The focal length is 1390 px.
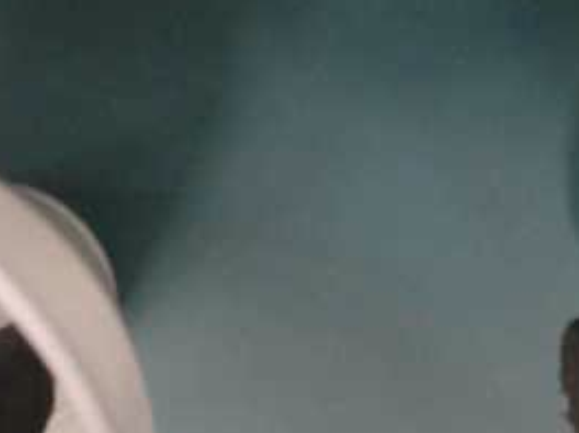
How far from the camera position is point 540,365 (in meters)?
0.184

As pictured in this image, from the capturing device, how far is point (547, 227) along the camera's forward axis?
18.0 centimetres

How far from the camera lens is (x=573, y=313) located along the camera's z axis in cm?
18.2

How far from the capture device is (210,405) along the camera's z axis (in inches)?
7.60

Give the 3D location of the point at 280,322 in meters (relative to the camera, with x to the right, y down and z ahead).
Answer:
(-0.001, 0.014, 0.189)

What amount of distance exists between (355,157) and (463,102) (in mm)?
16

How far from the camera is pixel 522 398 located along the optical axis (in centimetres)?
18.6

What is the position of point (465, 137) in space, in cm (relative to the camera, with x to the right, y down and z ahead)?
(2.3, -1.0, 17.9)

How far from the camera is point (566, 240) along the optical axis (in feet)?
0.591

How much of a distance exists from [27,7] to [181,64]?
22mm

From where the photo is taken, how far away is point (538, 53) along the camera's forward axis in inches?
6.91

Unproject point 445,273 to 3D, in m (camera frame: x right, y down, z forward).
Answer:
(0.021, 0.008, 0.184)

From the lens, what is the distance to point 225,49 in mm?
182

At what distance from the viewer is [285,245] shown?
0.186 metres

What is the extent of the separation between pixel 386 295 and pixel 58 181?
0.047m

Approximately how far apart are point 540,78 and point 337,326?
0.043 m
